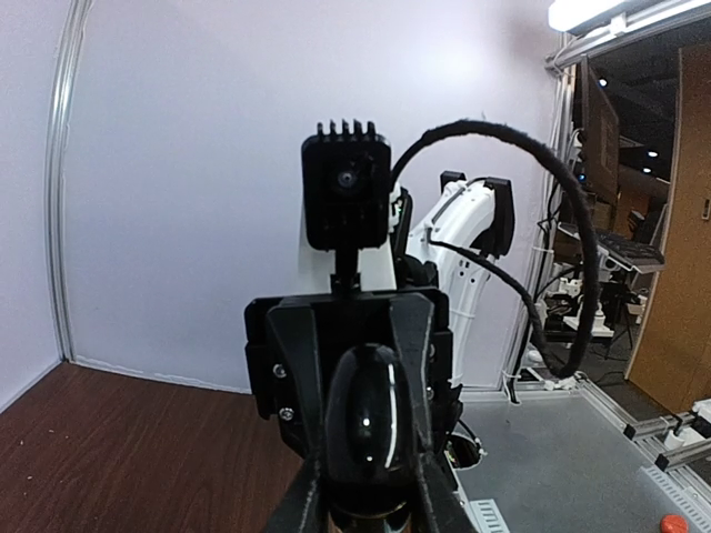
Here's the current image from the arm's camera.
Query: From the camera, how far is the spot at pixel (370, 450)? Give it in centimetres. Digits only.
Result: 7.1
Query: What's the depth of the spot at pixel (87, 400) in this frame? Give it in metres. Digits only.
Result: 0.531
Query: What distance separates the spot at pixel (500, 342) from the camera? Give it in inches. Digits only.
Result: 30.5
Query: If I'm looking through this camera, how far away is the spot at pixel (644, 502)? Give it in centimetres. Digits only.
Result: 41.7
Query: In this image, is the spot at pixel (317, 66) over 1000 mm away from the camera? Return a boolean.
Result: False
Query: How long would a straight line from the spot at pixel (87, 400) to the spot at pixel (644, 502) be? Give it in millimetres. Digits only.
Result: 984
